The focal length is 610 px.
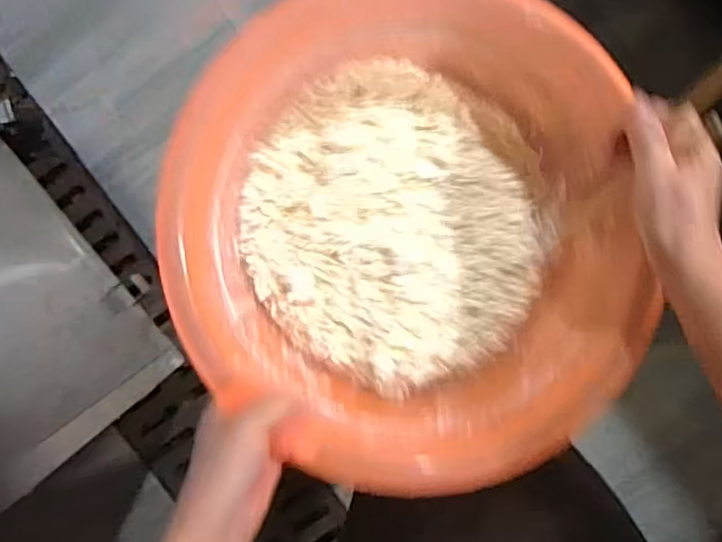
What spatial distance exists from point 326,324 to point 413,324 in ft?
0.238

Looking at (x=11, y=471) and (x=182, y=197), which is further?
(x=11, y=471)

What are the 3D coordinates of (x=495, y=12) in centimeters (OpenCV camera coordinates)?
(10.2, -19.6, 44.1)

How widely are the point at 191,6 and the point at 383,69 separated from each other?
82.1cm

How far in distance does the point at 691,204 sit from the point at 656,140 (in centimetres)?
4.9

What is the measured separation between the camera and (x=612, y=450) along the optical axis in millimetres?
1238

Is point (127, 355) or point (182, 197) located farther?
point (127, 355)

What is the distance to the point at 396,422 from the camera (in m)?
0.496

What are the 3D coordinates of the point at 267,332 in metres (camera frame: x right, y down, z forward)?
(-0.076, 0.049, 0.519)

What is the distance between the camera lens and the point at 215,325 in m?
0.458

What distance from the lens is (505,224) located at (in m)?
0.530

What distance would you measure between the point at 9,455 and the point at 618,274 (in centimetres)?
72.3

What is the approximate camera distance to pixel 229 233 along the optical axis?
0.504 metres

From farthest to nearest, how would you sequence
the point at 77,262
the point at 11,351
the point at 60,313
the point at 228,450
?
the point at 77,262
the point at 60,313
the point at 11,351
the point at 228,450

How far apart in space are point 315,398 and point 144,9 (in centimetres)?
99.0

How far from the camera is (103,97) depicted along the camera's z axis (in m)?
1.216

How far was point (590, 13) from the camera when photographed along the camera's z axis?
1136mm

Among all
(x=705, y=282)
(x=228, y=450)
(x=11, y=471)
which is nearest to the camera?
(x=705, y=282)

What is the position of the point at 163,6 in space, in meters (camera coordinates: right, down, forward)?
(-0.378, -0.515, 1.180)

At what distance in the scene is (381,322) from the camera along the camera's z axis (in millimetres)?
508

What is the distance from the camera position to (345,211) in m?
0.512
